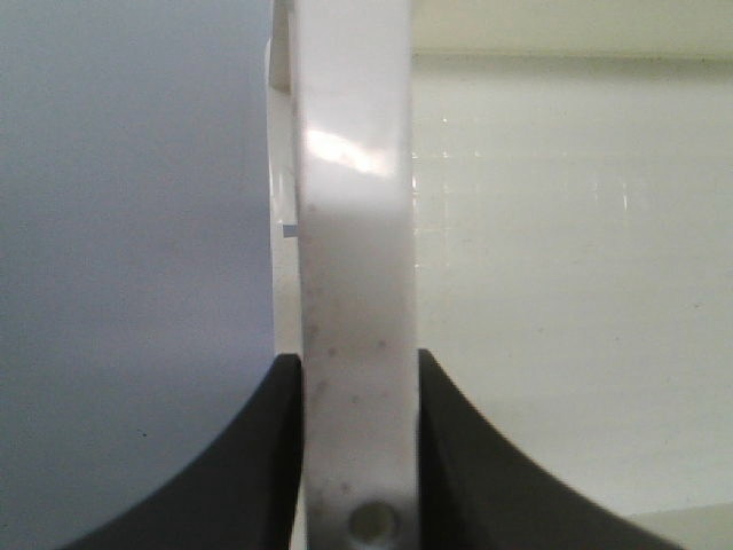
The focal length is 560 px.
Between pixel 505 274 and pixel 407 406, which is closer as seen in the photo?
pixel 407 406

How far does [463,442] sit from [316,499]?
24 millimetres

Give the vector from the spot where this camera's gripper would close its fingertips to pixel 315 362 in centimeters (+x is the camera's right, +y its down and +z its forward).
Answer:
(-0.6, -1.3, -3.2)

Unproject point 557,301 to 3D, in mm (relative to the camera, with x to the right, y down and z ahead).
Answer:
(111, 27, 310)

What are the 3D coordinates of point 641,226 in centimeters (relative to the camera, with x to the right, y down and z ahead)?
(16.1, -1.4, 31.9)

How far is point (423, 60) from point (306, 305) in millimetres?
252

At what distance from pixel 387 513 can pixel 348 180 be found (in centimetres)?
5.2

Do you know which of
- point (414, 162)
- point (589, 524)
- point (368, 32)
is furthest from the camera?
point (414, 162)

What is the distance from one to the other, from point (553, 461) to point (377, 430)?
0.25 meters

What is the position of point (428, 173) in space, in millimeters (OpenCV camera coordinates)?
(40, -41, 295)

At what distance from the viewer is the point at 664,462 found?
0.32m

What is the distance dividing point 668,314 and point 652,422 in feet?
0.20

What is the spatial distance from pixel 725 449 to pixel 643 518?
70 millimetres

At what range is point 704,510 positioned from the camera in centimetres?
31.9

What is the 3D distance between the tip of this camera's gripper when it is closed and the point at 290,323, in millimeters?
191

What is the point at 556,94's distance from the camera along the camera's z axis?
1.002 ft

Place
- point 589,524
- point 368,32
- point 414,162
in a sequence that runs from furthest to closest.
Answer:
point 414,162 > point 368,32 > point 589,524

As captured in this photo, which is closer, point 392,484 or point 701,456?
point 392,484

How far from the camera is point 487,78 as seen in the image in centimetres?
29.8

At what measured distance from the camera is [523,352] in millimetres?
305

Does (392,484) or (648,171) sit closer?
(392,484)

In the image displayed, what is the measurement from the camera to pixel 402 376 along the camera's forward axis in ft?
0.30

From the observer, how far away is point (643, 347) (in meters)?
0.32

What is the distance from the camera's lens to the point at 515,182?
11.98 inches

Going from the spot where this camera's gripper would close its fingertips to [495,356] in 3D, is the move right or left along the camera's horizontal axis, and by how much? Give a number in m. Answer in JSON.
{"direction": "right", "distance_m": 0.075}

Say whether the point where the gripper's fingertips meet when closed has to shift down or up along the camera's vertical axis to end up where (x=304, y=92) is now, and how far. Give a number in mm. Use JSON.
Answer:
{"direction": "up", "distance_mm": 55}

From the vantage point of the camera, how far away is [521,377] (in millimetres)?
303
